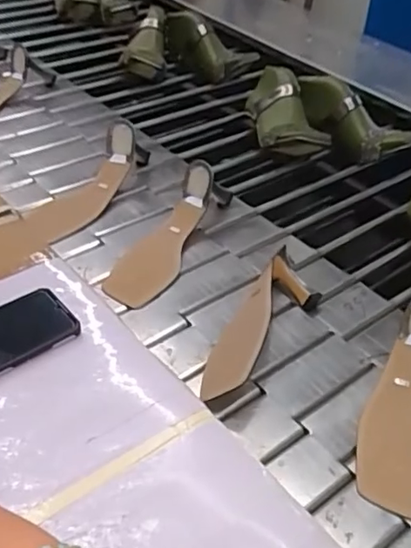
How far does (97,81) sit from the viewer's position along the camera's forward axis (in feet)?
3.895

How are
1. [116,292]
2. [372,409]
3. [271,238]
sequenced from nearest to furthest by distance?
[372,409] → [116,292] → [271,238]

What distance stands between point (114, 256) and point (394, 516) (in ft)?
1.537

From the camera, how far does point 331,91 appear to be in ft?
3.070

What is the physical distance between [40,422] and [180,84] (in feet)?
2.785

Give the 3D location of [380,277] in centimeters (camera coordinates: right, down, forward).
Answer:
(33.4, 0.8, 104.8)

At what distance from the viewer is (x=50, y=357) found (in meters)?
0.548

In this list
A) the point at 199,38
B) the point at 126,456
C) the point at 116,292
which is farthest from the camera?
the point at 199,38

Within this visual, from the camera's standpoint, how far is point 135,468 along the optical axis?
451mm

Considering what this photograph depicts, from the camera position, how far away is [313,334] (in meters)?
0.640

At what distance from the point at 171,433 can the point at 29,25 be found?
133.9 centimetres

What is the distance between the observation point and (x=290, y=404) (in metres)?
0.564

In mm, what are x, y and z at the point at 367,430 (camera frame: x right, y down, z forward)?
(162, 156, 531)

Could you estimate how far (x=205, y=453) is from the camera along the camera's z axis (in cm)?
47.2

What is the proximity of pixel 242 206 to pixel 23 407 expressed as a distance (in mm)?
460

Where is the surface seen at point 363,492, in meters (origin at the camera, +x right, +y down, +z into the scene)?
(0.145, 0.201, 0.484)

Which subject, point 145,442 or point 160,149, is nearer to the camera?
point 145,442

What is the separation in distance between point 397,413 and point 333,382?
0.074m

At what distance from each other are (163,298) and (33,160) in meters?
0.390

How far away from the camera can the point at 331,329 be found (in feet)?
2.124

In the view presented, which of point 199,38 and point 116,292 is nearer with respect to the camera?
point 116,292

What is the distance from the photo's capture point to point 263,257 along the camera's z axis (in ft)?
2.432
